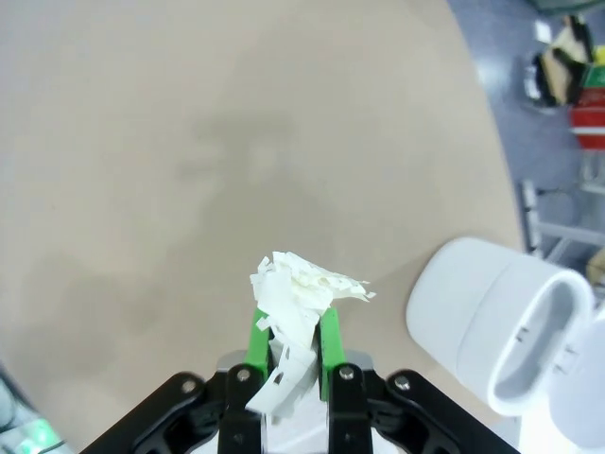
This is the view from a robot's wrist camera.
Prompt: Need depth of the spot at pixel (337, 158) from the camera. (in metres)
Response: 0.287 metres

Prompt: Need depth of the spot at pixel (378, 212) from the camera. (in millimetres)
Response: 307 millimetres

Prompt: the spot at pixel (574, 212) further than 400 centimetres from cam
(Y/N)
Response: N

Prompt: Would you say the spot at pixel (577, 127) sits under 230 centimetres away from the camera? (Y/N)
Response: Y

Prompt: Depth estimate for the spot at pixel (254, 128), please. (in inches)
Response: 10.5 inches

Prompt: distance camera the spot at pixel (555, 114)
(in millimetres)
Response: 1439 millimetres

